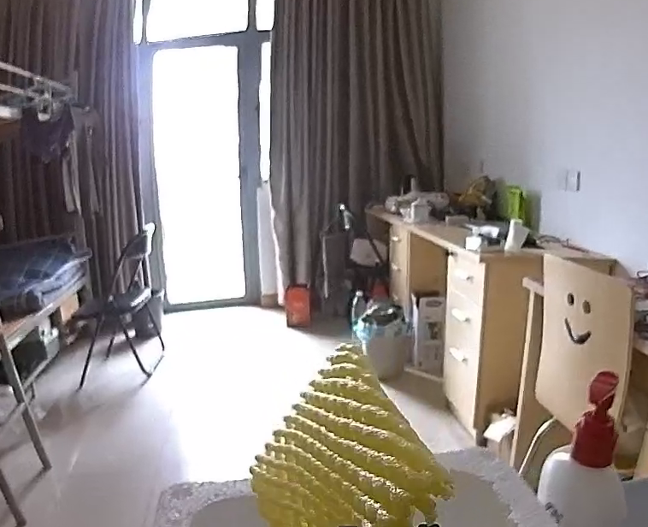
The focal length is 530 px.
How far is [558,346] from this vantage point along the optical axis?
1.182m

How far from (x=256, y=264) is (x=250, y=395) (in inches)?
59.74

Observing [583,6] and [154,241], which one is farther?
[154,241]

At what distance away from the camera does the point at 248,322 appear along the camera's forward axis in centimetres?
340.3

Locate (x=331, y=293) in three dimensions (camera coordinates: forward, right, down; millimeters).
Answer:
(3230, 45, 181)

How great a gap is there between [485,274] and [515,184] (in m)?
1.069

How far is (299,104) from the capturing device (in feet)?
11.356

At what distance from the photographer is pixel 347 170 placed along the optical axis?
3.574 meters

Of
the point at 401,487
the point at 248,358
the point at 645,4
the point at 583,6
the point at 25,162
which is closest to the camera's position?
the point at 401,487

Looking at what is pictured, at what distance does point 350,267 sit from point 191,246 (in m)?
1.227

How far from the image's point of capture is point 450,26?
10.849 feet

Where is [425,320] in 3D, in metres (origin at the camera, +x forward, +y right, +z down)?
(2.451, 0.477, 0.264)

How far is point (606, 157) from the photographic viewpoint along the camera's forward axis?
1806 mm

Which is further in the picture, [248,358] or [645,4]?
[248,358]

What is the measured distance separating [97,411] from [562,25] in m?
2.719

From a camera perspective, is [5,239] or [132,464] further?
[5,239]

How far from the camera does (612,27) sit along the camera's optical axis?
168.1 centimetres

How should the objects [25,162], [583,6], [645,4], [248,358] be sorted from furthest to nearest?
[25,162]
[248,358]
[583,6]
[645,4]

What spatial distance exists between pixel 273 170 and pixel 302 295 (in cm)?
88.5

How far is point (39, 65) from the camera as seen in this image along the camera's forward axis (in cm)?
312.4

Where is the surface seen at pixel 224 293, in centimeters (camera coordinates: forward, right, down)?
(375.6, -71.3, 19.4)

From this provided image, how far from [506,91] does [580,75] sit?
70.0cm

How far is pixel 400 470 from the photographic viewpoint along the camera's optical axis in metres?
0.115
